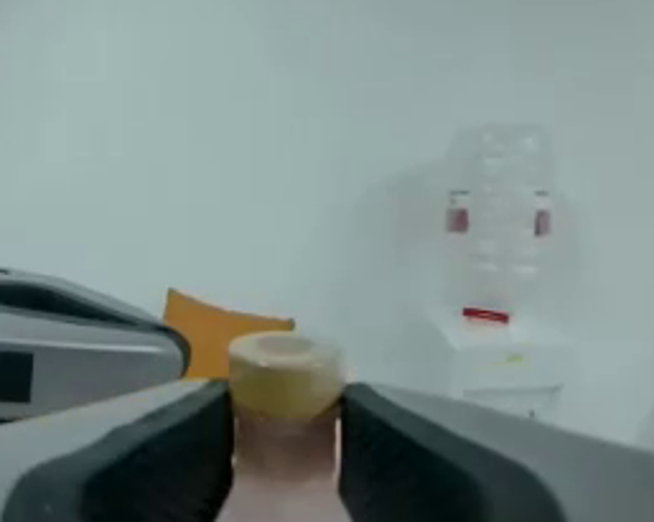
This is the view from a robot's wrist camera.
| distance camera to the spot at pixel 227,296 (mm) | 1185 |
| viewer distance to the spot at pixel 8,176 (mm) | 1180 |
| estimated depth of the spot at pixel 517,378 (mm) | 843 |
